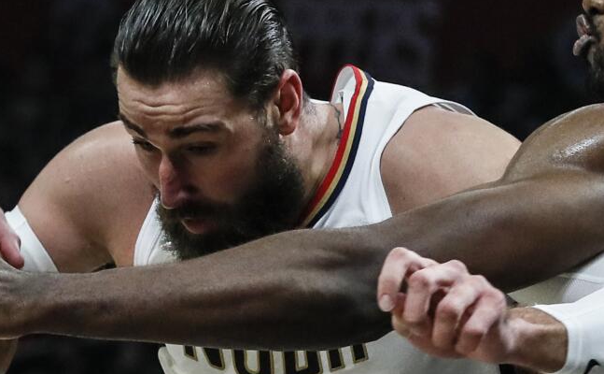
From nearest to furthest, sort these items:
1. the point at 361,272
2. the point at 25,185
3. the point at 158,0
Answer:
the point at 361,272 → the point at 158,0 → the point at 25,185

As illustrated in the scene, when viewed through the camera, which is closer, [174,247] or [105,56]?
[174,247]

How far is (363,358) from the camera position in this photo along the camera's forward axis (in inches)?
119

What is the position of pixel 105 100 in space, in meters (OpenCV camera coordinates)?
(-1.60, -0.70, 11.82)

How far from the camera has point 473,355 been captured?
7.21 feet

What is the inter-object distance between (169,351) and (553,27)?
30.7 ft

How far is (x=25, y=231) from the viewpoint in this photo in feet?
11.2

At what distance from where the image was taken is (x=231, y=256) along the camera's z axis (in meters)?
2.51

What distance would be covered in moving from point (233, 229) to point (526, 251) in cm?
75

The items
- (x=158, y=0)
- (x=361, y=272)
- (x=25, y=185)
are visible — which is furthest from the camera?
(x=25, y=185)

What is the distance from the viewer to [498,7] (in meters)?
12.3

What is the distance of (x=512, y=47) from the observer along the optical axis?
12.3m

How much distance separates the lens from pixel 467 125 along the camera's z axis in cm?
308

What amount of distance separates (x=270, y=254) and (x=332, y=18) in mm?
9849

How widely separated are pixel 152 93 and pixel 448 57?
31.4 feet

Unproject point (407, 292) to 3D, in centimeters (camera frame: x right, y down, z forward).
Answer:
(16, 16, 221)

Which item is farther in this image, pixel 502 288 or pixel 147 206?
pixel 147 206

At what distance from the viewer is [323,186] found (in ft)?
10.2

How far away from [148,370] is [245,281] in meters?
7.62

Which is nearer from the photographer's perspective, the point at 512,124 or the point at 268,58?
the point at 268,58

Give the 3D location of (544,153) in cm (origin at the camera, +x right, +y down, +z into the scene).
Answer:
(42, -6, 254)

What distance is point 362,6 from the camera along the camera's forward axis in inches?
483

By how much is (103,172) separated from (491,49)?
360 inches
